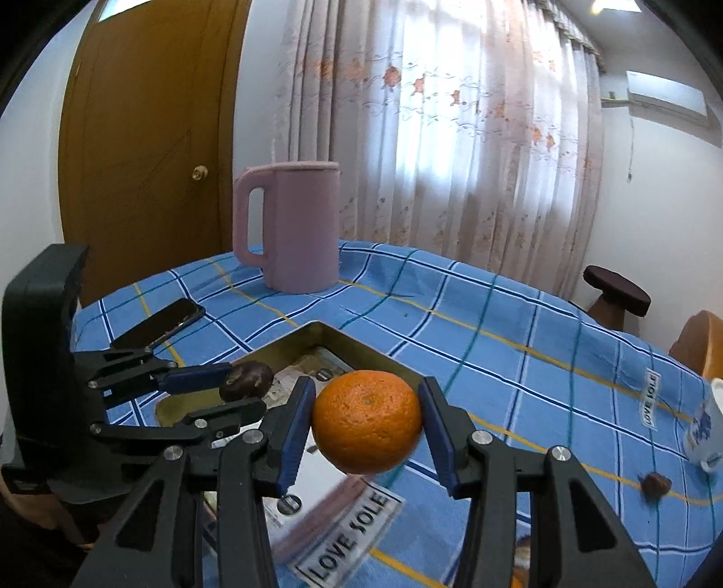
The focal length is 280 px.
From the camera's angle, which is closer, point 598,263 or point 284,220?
point 284,220

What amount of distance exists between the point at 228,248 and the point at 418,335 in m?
0.972

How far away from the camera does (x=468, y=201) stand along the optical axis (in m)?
1.265

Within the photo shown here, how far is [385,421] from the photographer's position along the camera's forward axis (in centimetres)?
9.5

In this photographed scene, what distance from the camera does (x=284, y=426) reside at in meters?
0.083

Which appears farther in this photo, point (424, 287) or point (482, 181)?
point (482, 181)

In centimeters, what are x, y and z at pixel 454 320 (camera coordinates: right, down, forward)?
(13.3, 1.3, 39.6)

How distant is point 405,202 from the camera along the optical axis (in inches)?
45.30

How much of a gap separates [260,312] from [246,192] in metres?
0.181

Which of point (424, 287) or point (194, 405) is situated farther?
point (424, 287)

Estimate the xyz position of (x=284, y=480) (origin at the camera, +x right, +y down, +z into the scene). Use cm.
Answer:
(-2.3, 4.9, 6.8)

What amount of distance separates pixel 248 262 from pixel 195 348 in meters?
0.174

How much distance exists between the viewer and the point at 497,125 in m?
1.024

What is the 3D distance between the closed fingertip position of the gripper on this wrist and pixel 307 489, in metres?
0.117

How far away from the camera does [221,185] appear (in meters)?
0.905

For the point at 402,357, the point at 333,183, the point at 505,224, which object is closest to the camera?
the point at 402,357

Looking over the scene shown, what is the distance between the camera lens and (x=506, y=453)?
64 mm

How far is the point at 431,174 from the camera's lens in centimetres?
113.8

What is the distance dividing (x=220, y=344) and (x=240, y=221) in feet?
0.613

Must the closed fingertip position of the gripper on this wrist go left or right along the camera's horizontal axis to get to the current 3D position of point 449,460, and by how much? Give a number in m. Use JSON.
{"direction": "right", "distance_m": 0.023}

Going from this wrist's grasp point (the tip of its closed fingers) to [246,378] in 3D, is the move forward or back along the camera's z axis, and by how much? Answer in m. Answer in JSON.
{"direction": "forward", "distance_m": 0.030}

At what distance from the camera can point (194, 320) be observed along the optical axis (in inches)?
13.85

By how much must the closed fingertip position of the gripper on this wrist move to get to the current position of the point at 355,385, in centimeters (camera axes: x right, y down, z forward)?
(-0.4, -0.7, -2.2)

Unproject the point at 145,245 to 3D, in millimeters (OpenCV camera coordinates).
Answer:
(-841, -251, 798)

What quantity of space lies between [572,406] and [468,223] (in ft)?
4.079

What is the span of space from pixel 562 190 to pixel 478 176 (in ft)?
2.937

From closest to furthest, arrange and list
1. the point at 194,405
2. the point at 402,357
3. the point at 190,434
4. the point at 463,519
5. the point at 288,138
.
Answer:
the point at 190,434 → the point at 463,519 → the point at 194,405 → the point at 402,357 → the point at 288,138
